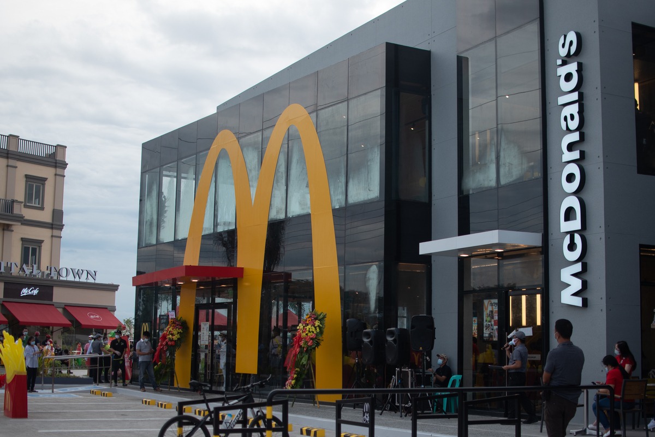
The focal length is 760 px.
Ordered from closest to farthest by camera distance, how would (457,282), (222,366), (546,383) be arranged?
(546,383)
(457,282)
(222,366)

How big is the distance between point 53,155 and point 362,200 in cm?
3938

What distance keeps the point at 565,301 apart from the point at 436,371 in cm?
364

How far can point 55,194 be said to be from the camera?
50.8 m

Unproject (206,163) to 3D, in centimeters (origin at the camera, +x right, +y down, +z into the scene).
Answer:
(-382, -173, 2398)

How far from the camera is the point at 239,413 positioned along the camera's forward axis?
9.17 meters

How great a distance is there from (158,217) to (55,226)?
2673cm

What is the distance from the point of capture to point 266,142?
21219 mm

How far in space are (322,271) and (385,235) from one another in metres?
2.40

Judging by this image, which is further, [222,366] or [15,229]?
[15,229]

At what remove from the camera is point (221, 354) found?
22.2 m

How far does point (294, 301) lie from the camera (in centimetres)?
1927

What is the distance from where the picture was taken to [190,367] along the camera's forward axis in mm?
23562

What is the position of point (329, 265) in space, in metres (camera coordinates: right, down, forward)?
(0.05, 1.12, 18.28)

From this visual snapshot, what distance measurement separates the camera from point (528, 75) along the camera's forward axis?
14695mm

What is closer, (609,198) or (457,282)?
(609,198)

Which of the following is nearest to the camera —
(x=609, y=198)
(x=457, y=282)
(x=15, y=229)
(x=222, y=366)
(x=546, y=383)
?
(x=546, y=383)

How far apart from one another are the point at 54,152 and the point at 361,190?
39446 mm

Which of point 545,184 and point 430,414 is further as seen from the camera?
point 545,184

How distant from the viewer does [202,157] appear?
24297 mm

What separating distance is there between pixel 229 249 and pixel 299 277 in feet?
12.5

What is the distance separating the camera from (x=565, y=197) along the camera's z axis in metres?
13.7

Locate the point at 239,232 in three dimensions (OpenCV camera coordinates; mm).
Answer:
(-2538, 417, 21938)
